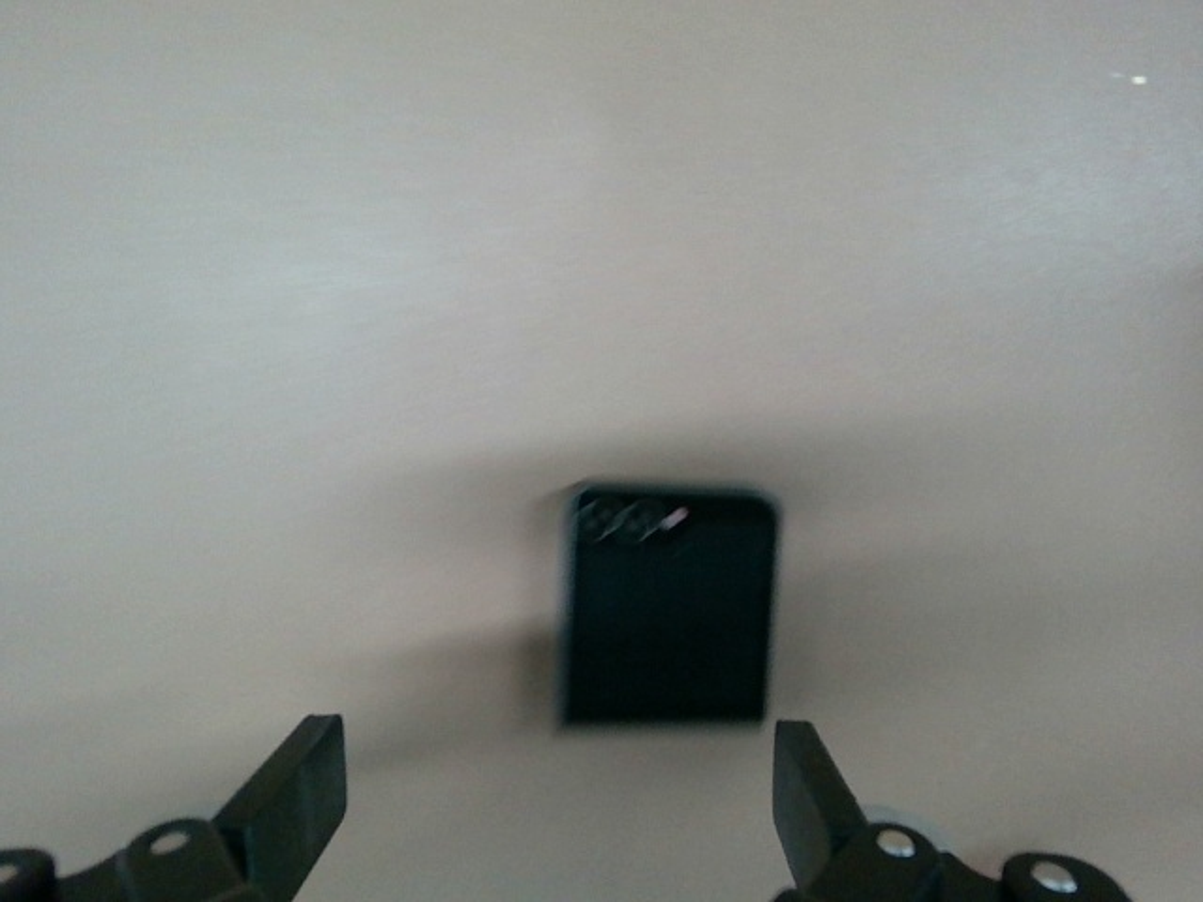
- Give the depth of the black flip phone relative to the camera. (Unit: inches)
- 9.1 inches, roughly.
- how wide would u say the black flip phone is
(Unit: inches)
- About 2.7 inches, judging by the image.
